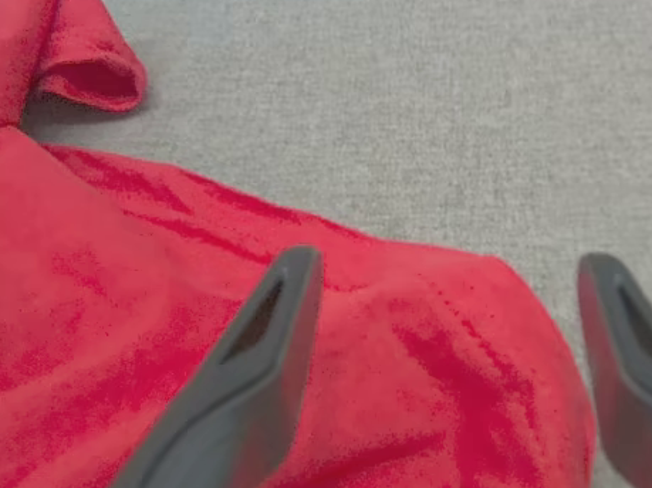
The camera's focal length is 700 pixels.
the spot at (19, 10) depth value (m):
0.225
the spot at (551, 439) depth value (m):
0.115
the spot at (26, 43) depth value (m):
0.219
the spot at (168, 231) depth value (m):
0.187
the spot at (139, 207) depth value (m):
0.193
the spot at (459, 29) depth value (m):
0.229
